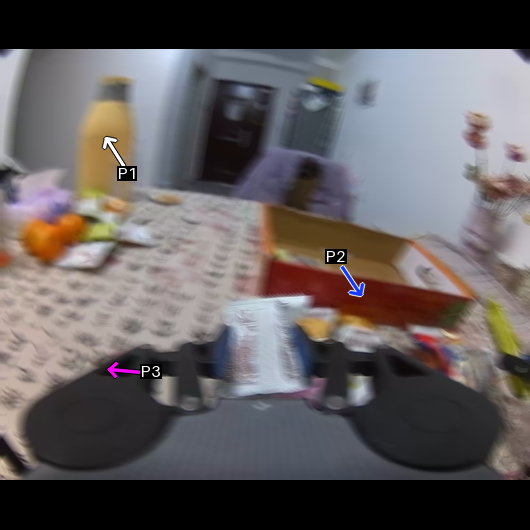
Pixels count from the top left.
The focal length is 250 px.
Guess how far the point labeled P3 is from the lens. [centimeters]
~7.2cm
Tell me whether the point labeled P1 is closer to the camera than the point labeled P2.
no
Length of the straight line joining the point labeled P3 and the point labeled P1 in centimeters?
~53.0cm
